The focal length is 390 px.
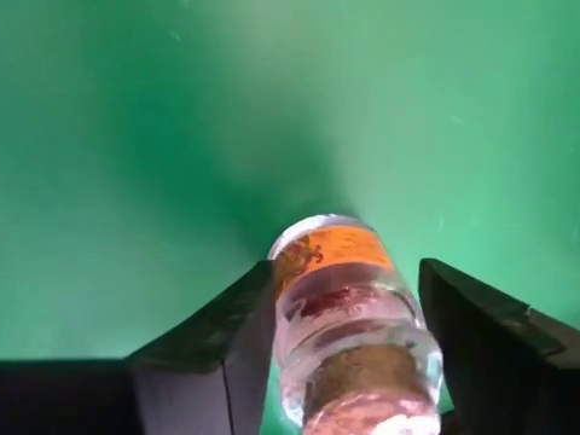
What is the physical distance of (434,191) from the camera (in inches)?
5.50

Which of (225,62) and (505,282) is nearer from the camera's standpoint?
(225,62)

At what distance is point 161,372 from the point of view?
0.041 m

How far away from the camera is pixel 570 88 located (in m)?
0.138

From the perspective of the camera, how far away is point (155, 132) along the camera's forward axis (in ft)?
0.345

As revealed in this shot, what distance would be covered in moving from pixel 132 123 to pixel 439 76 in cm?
9.2

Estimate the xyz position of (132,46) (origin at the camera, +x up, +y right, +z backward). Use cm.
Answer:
(4.1, -3.8, -9.5)

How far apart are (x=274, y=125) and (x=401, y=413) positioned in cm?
8.0

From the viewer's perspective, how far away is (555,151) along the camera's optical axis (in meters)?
0.149

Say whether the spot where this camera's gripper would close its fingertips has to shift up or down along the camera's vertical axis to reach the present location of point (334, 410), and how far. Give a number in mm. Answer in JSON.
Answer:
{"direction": "down", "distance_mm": 19}

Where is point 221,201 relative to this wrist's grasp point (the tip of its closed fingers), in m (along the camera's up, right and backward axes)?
(0.024, -0.036, -0.010)

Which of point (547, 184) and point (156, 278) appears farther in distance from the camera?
point (547, 184)

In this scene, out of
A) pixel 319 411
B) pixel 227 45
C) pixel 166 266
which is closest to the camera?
pixel 319 411

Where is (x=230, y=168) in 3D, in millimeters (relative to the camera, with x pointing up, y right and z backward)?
(14, -17, -115)

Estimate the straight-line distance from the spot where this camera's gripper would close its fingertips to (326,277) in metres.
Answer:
0.011

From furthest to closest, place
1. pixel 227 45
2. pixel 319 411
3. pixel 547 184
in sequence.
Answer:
pixel 547 184, pixel 227 45, pixel 319 411

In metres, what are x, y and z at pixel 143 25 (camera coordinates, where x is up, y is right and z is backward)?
(0.045, -0.035, -0.094)

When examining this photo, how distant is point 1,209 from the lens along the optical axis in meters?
0.103

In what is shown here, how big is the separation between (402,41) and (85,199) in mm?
100

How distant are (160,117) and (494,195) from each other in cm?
12.4

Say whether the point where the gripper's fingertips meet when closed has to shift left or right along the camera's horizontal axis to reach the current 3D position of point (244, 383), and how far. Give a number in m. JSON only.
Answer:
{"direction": "left", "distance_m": 0.024}

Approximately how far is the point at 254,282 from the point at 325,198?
0.155 feet

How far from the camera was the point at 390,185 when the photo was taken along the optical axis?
13.3cm

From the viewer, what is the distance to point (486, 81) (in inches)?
4.98

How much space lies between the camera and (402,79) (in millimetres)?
118

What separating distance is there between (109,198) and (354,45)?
8.0 cm

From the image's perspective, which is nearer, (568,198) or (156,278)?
(156,278)
